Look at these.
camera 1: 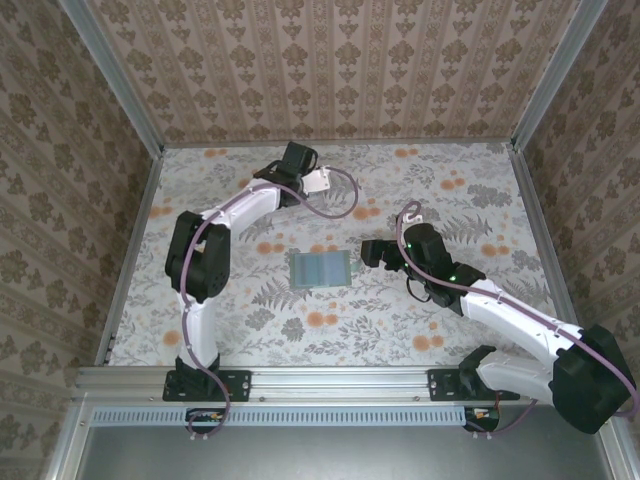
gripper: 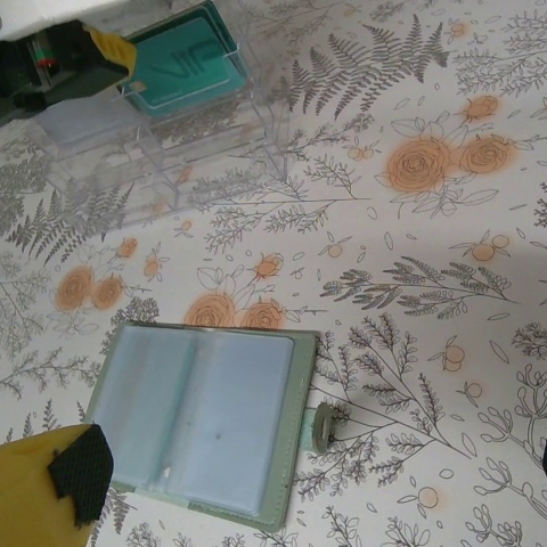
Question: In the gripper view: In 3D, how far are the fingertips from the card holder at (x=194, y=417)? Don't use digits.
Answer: Nineteen centimetres.

